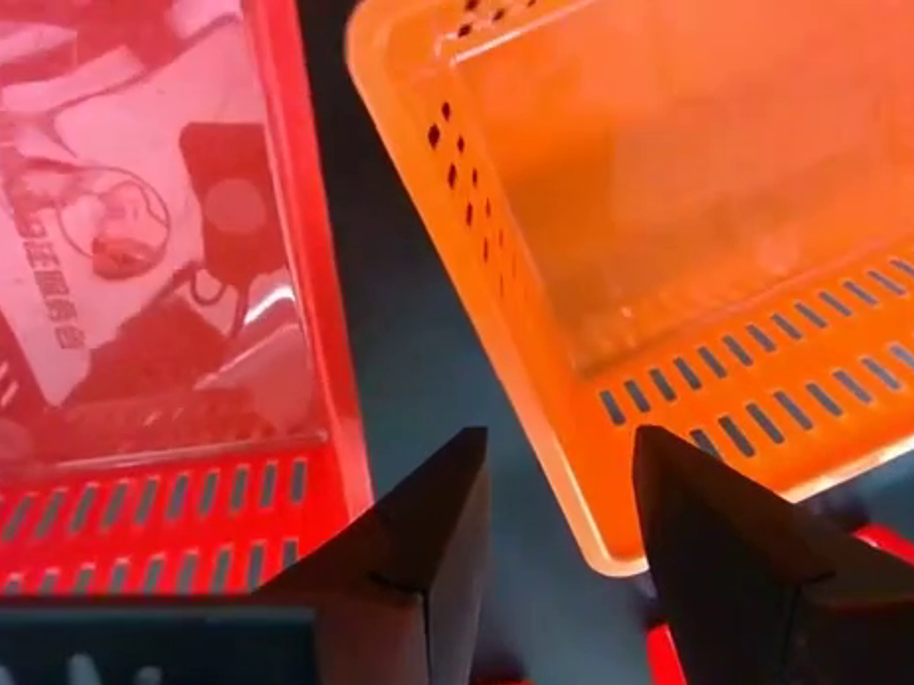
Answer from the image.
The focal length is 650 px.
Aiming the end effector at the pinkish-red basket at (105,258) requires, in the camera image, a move up.
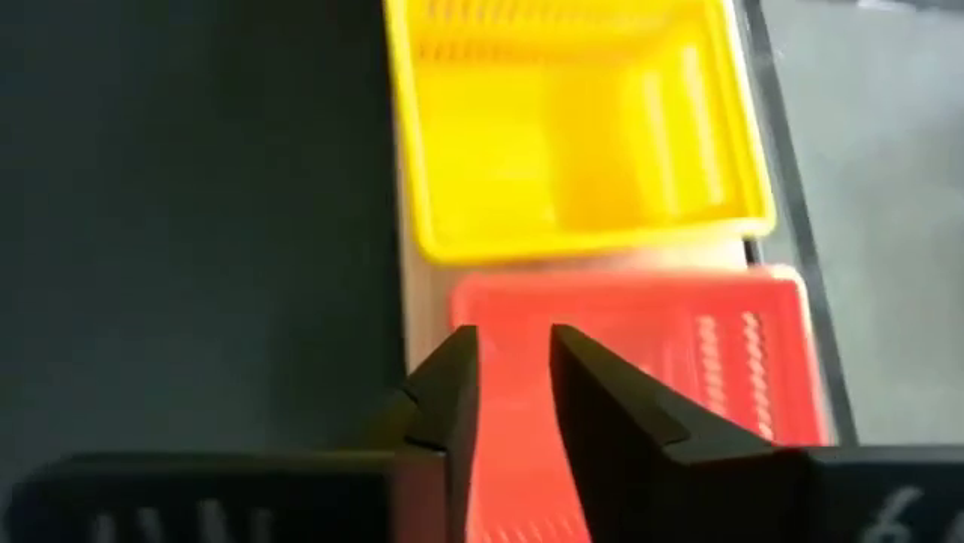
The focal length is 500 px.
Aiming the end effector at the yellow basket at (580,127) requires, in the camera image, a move up.
